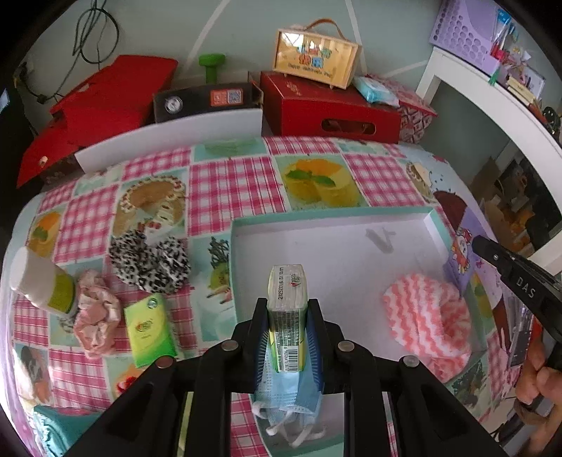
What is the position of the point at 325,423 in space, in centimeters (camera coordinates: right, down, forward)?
(3.7, 16.2, 14.8)

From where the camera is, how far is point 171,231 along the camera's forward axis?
22.6cm

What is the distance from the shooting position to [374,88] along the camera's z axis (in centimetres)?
39.1

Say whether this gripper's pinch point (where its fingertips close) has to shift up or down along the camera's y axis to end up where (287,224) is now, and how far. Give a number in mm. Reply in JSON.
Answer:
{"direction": "up", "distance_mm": 60}

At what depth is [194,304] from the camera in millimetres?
192

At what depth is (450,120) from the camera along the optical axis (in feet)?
2.14

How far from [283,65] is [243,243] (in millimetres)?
482

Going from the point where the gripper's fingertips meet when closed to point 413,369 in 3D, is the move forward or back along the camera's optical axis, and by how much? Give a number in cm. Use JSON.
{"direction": "back", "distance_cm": 7.4}

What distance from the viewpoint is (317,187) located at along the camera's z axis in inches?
11.20

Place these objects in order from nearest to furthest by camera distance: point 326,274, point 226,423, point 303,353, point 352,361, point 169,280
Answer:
point 226,423 → point 352,361 → point 303,353 → point 169,280 → point 326,274

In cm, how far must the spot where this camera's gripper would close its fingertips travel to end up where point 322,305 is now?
8.6

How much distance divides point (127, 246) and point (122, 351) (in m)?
0.11

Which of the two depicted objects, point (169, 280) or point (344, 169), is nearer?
point (169, 280)

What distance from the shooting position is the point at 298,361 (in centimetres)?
12.3

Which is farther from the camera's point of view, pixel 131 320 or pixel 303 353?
pixel 131 320

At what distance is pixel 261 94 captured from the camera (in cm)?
31.9

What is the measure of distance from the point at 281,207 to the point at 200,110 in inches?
9.29

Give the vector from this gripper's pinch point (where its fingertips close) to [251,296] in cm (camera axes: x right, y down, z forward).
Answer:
(-3.1, 1.2, 7.0)

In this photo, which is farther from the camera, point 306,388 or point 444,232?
point 444,232

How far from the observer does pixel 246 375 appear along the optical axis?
0.211ft

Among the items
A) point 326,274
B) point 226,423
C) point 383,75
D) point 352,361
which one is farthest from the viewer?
point 383,75

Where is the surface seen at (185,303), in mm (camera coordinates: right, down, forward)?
(-98, 55, 192)

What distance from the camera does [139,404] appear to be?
0.04 meters

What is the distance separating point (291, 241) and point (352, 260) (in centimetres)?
7.2

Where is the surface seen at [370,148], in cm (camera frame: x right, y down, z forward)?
(16.3, -18.6, 35.5)

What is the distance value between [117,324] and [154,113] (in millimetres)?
353

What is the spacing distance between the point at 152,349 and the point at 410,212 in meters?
0.34
